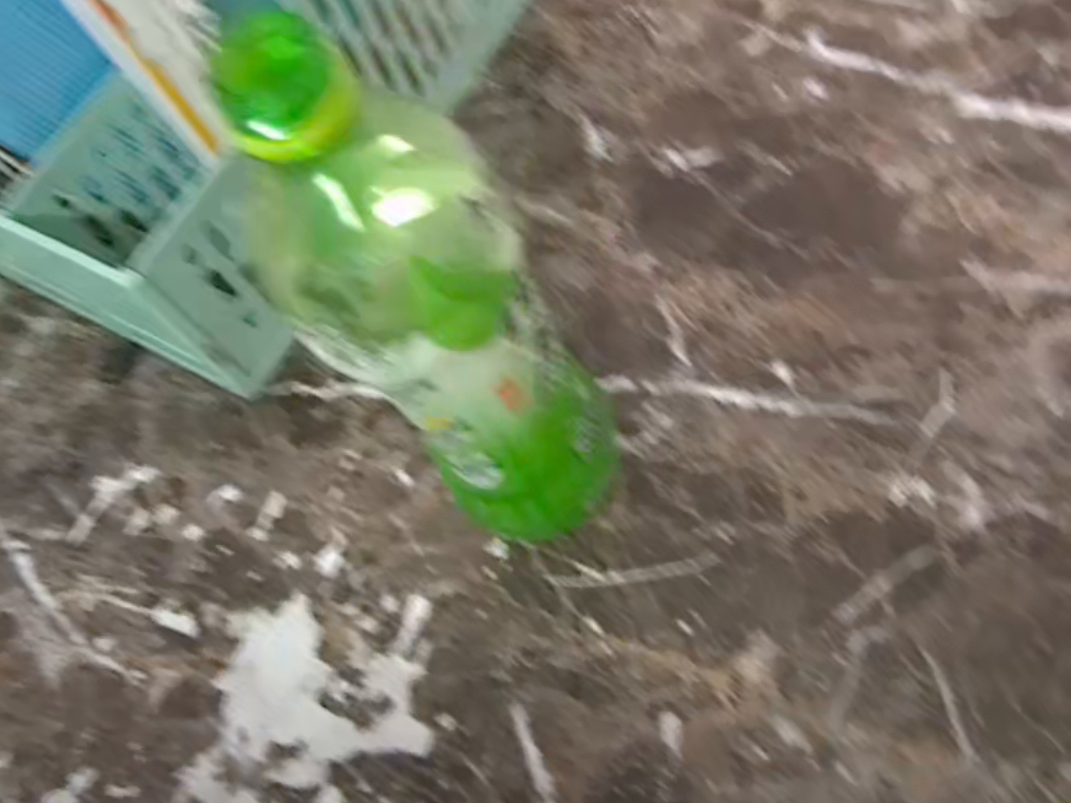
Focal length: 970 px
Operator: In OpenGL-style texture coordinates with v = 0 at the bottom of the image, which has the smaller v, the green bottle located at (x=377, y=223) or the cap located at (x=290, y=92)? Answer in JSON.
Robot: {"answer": "the green bottle"}
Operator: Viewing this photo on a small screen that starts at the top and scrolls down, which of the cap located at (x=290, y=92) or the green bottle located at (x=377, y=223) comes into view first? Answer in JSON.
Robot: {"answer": "the cap"}
